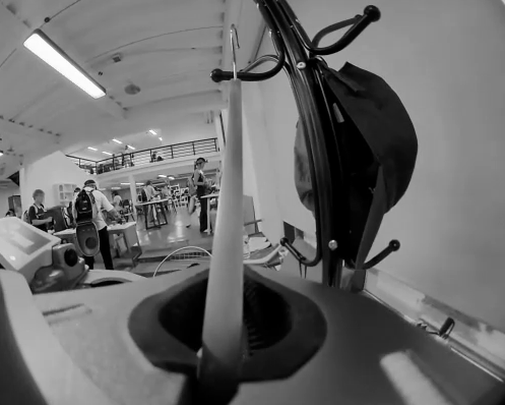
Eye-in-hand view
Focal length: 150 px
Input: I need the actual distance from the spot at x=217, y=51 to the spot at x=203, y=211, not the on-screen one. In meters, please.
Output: 2.77 m.
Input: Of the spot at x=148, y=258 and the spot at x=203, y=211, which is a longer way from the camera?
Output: The spot at x=203, y=211.
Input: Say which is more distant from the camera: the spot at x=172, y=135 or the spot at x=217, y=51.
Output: The spot at x=172, y=135.
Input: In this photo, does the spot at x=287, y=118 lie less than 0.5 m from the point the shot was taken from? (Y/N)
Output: N.
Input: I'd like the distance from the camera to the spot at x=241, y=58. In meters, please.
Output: 1.35 m.
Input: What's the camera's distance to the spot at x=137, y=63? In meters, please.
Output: 1.13 m.
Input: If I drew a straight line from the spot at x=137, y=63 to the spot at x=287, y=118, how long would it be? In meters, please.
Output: 1.98 m.
